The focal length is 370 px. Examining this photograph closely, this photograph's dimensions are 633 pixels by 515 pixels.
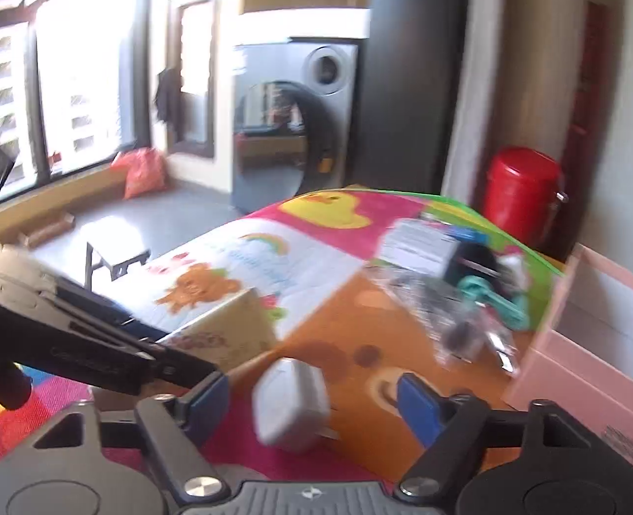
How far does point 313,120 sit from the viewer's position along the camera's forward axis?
128.4cm

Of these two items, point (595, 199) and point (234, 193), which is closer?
point (595, 199)

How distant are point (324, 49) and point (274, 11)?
34.1 centimetres

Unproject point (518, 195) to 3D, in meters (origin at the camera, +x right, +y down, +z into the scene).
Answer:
(0.621, -0.204, 1.006)

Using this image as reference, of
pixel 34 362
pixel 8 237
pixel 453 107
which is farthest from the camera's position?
pixel 8 237

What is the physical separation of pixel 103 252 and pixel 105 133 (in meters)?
1.440

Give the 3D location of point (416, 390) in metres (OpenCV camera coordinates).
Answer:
(0.032, 0.042, 0.110)

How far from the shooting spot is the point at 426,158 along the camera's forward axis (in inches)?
46.64

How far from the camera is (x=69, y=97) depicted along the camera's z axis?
162.0 cm

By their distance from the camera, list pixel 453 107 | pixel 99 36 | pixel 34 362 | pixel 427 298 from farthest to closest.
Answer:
pixel 99 36 → pixel 453 107 → pixel 427 298 → pixel 34 362

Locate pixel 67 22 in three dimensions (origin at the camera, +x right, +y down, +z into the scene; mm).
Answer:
(-1371, -1365, 1390)

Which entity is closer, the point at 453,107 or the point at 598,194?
the point at 453,107

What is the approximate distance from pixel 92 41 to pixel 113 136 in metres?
0.648

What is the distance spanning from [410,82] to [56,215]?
180.7 centimetres

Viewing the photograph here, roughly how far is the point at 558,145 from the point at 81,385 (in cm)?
156.4

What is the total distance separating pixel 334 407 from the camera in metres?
0.210

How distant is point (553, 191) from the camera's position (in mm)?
963

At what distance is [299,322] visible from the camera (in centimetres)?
27.7

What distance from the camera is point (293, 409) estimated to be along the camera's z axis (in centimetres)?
15.2

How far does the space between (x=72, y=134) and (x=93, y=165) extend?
0.268 meters

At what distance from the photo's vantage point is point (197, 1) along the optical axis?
4.895ft

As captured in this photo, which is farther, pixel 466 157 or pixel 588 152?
pixel 588 152

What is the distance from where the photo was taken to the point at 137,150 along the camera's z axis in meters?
1.935
